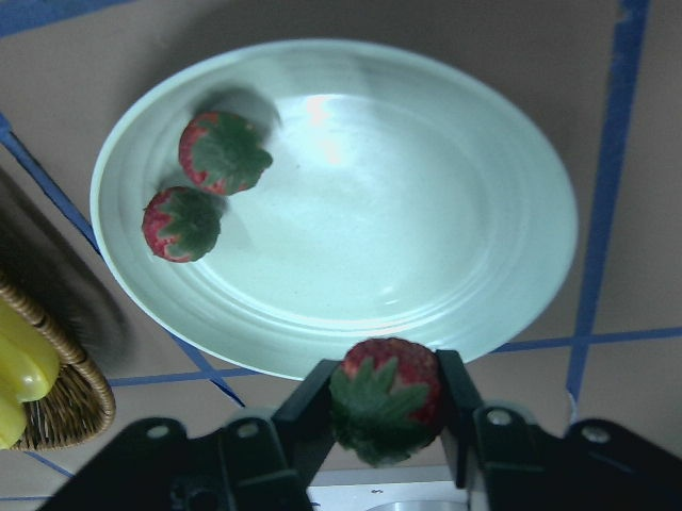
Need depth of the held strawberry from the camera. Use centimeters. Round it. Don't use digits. Twelve centimetres.
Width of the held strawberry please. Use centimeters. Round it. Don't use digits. Three centimetres.
